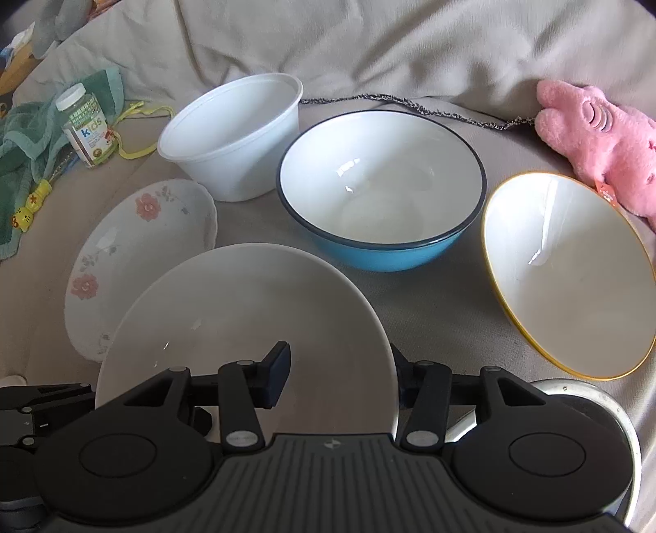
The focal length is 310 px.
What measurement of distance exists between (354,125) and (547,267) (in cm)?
19.9

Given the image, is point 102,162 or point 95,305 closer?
point 95,305

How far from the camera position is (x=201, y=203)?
0.828ft

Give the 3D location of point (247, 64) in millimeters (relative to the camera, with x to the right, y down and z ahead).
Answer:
(-136, -339, 388)

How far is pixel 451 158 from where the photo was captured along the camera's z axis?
0.203 metres

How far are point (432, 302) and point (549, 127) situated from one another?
0.853 ft

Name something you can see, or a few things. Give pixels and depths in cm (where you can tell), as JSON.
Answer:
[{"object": "pink plush toy", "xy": [598, 135]}, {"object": "steel bowl", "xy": [596, 399]}, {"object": "plain grey-white bowl", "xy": [246, 307], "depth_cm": 16.0}, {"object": "white plastic tub", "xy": [233, 140]}, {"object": "green towel", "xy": [24, 144]}, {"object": "floral plate", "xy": [135, 254], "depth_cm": 26.9}]

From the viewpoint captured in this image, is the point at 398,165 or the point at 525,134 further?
the point at 525,134

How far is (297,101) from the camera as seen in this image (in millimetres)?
222

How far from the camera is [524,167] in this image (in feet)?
0.890

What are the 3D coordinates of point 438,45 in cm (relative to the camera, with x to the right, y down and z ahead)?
(12.7, -28.2, 27.7)

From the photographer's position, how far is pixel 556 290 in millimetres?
201

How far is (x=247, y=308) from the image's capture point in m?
0.161

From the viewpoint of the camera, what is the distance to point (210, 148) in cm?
30.4

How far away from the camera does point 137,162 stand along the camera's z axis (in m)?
0.405

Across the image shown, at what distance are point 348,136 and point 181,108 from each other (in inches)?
17.32

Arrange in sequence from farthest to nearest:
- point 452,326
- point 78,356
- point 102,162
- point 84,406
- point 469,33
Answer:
point 102,162 > point 469,33 > point 78,356 > point 452,326 > point 84,406

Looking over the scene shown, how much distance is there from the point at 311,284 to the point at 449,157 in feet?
0.483
